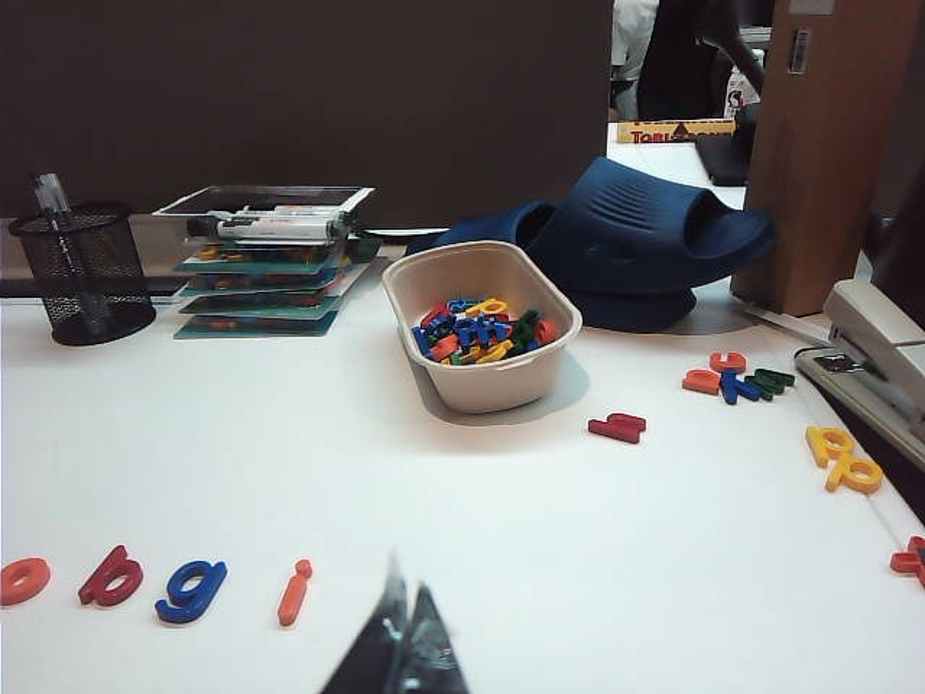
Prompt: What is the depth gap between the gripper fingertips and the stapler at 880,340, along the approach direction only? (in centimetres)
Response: 27.0

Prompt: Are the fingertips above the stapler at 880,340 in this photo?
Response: no

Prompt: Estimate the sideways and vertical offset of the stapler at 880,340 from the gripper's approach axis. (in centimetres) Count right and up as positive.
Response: (+24.0, -11.6)

